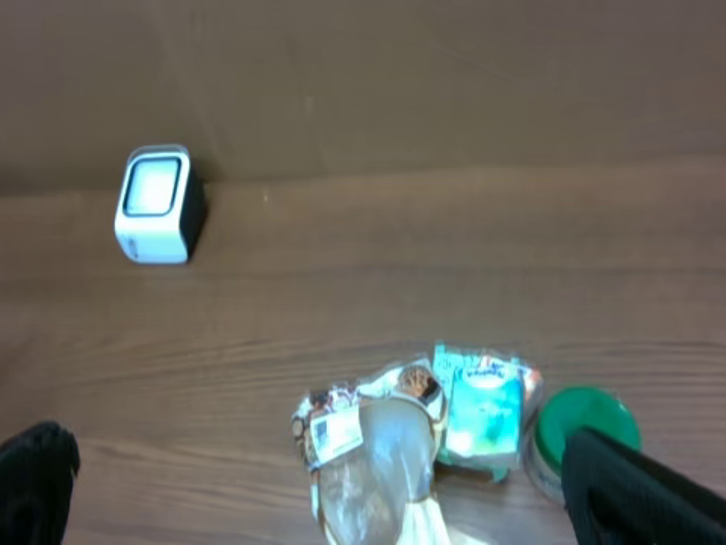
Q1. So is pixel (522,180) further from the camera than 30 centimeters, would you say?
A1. Yes

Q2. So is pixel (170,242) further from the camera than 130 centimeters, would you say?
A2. No

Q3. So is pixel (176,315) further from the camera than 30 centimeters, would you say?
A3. Yes

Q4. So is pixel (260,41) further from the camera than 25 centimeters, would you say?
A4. Yes

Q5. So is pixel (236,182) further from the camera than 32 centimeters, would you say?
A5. Yes

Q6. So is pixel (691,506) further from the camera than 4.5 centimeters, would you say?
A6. Yes

